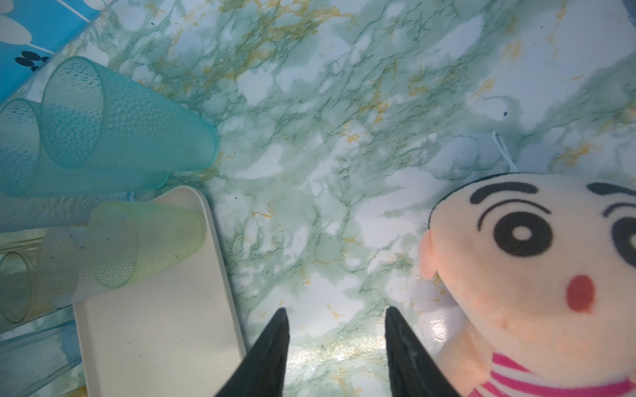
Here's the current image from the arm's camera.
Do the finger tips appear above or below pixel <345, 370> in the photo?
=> above
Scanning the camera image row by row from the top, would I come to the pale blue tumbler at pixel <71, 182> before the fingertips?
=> yes
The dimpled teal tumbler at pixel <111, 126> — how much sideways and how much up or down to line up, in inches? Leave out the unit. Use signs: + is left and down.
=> [+6.4, -2.2]
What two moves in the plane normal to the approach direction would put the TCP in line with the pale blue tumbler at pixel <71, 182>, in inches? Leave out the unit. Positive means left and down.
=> [+9.5, -0.1]
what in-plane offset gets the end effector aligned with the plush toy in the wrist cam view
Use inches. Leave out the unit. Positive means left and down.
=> [-3.6, -0.7]
